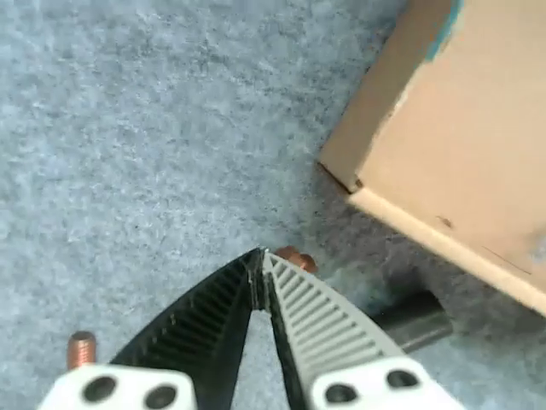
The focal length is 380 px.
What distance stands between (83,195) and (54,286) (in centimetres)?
3.9

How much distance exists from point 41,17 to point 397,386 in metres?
0.147

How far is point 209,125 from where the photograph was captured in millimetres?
137

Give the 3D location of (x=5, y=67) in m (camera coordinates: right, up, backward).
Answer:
(-0.089, 0.046, -0.128)

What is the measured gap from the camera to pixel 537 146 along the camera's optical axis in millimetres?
144

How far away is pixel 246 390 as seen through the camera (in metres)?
0.165

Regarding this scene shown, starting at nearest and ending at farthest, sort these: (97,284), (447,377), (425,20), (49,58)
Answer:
1. (425,20)
2. (49,58)
3. (97,284)
4. (447,377)

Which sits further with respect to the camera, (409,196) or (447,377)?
(447,377)

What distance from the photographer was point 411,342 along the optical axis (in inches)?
5.80

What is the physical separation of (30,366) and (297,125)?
0.144 meters

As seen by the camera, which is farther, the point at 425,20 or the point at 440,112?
the point at 440,112

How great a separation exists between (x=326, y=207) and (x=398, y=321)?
0.168ft

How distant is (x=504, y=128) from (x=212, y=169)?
108 mm

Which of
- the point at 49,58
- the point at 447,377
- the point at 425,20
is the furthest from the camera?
the point at 447,377

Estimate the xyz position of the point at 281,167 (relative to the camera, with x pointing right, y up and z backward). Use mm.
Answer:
(3, 14, -142)

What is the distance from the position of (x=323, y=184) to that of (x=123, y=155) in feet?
0.241

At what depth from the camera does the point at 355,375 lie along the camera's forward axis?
0.249 ft

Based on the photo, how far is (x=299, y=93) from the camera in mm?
136

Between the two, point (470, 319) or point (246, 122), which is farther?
point (470, 319)

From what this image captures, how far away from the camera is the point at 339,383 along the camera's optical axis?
0.075 metres

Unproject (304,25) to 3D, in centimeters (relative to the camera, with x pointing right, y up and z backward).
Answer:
(1.1, 6.1, -13.0)

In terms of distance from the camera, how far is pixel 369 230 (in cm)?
15.1

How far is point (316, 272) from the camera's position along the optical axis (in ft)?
0.504
